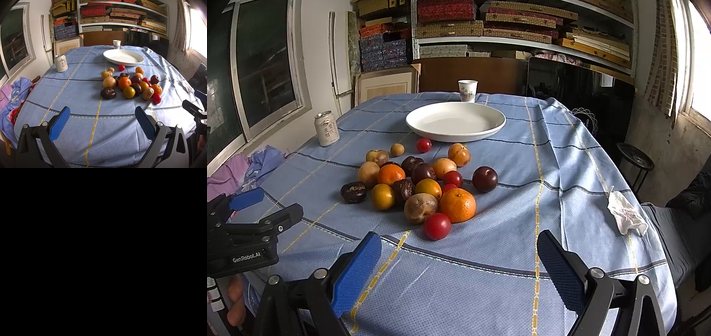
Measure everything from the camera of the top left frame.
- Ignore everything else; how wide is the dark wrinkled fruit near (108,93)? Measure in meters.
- 0.048 m
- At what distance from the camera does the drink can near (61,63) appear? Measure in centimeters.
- 35.4 cm
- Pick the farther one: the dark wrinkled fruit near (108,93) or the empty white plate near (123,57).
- The empty white plate
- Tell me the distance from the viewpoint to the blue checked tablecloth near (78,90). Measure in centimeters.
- 27.7 cm
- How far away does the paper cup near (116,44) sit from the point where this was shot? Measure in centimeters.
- 63.1 cm
